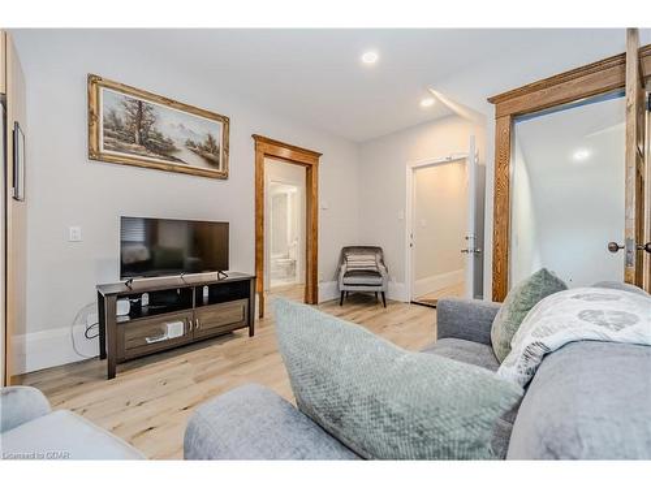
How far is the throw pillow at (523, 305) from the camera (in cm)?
114.5
